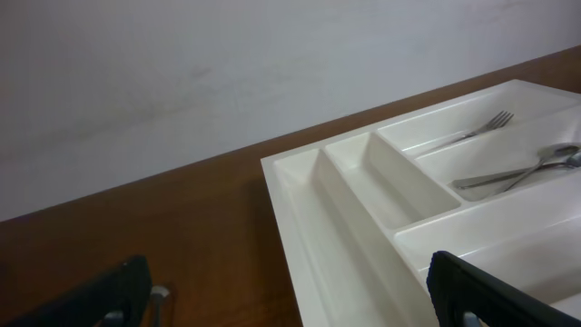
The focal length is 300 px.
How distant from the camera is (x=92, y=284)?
71 millimetres

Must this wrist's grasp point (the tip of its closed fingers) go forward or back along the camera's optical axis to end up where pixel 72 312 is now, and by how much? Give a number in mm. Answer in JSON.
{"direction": "back", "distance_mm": 32}

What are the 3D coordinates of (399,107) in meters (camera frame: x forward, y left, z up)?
(0.611, -0.224, 0.118)

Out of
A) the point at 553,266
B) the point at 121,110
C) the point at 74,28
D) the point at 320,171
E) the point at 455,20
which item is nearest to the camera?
the point at 553,266

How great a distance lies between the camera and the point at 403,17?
574 millimetres

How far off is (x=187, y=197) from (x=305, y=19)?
38.2 centimetres

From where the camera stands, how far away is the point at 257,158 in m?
0.562

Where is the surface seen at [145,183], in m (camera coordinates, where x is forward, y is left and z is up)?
(0.587, 0.292, -0.038)

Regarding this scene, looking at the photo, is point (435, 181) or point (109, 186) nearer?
point (435, 181)

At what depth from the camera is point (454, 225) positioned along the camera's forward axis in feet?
0.891

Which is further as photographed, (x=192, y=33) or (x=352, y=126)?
(x=352, y=126)

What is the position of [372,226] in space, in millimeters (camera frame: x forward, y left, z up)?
(281, -77, -60)

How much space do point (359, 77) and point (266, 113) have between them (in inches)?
8.05

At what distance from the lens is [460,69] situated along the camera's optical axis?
0.648 m

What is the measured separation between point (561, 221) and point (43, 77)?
2.444 feet

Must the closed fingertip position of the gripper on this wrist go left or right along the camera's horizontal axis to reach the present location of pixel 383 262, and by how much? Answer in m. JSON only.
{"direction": "right", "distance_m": 0.085}

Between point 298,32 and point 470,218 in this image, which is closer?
point 470,218

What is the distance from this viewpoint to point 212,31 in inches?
20.31

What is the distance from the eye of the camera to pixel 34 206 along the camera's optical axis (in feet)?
1.919

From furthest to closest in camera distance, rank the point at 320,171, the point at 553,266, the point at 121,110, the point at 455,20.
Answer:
the point at 455,20 > the point at 121,110 > the point at 320,171 > the point at 553,266

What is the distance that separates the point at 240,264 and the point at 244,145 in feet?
1.056

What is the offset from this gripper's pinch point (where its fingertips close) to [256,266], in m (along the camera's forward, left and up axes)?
(0.236, 0.039, -0.081)

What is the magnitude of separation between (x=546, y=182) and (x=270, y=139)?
455 mm

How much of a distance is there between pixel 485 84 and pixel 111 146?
0.769m

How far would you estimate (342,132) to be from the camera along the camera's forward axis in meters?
0.574

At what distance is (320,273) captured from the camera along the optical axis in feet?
0.994

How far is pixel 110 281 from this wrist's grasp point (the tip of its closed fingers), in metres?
0.050
